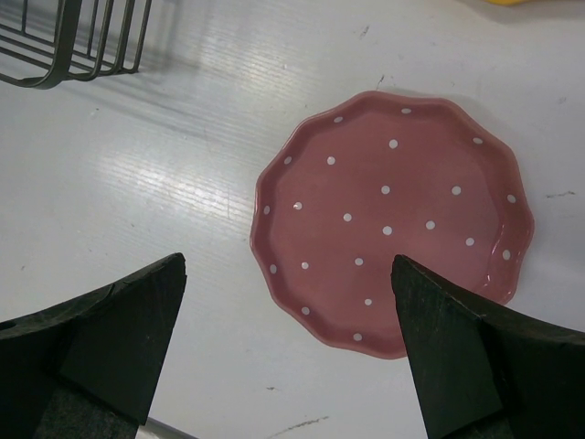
What is the range offset of the point at <227, 159> behind the point at <494, 332>? [cm] Tell me briefly.
The point at <227, 159> is 22.0 cm farther back.

distance from camera to the point at <76, 51>? [cm] Tell me briefly.
28.6 cm.

the depth at the point at <341, 209>? [cm] Tell me briefly.
It's roughly 27.4 cm from the lens.

Let me check the distance from the point at <341, 209> to the point at <475, 299>. [cm] Tell me briefly.
18.2 cm or so.

